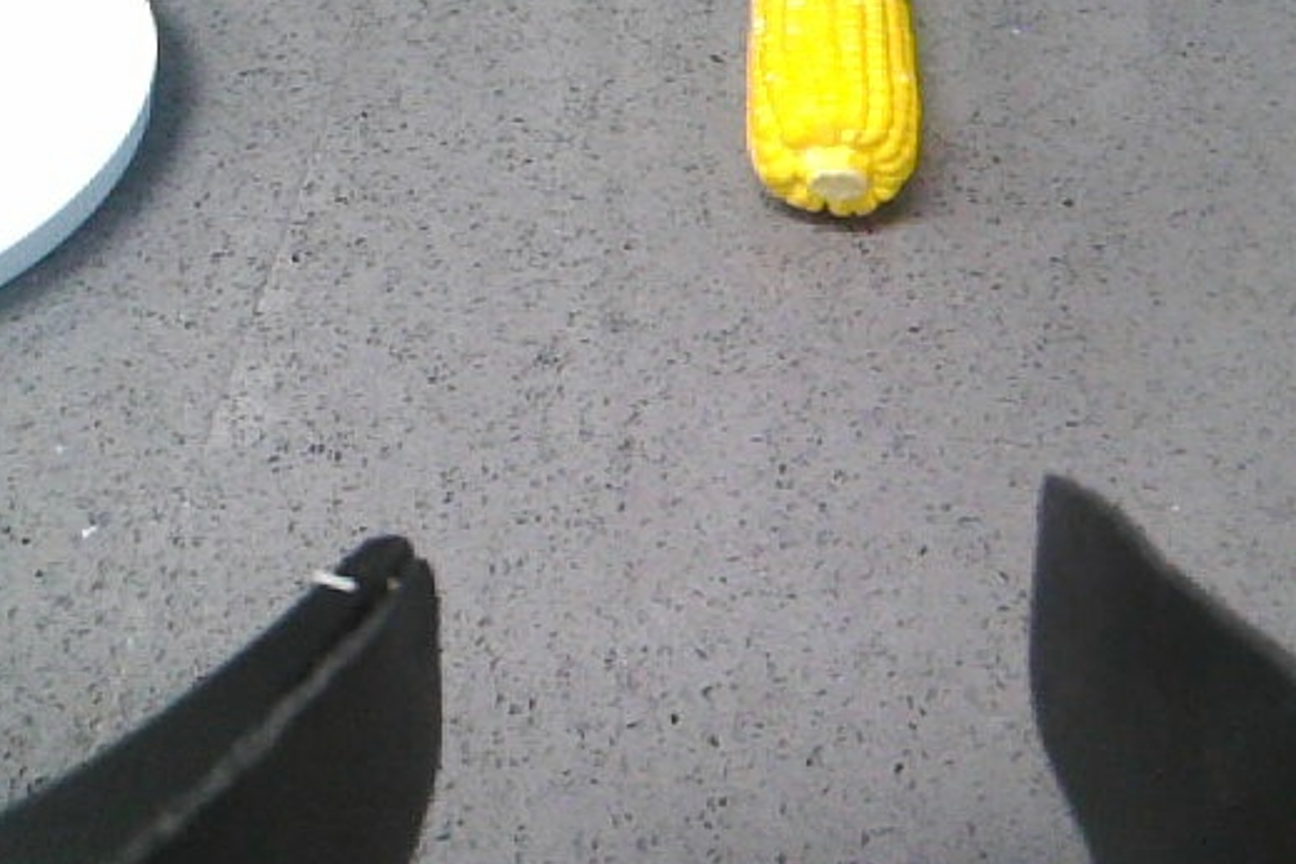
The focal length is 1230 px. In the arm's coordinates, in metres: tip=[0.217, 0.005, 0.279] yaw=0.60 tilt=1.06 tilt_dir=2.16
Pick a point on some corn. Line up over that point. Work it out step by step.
Corn: at (832, 16)
Spot straight below the gripper: below the image
Gap right in the image: about 0.031 m
Gap up in the image: about 0.247 m
Image right, in the arm's axes = (cos(yaw), sin(yaw)) = (cos(0.60), sin(0.60)) = (0.825, 0.565)
Image up, in the arm's axes = (-sin(yaw), cos(yaw)) = (-0.565, 0.825)
Move = gap right * image right + gap up * image up = 0.031 * (0.825, 0.565) + 0.247 * (-0.565, 0.825) = (-0.114, 0.221) m
New position = tip + move = (0.217, 0.005) + (-0.114, 0.221) = (0.103, 0.226) m
Distance to move = sqrt((-0.114)^2 + 0.221^2) = 0.249 m
Already lined up (within 0.02 m)? 0.249 >= 0.02, so no
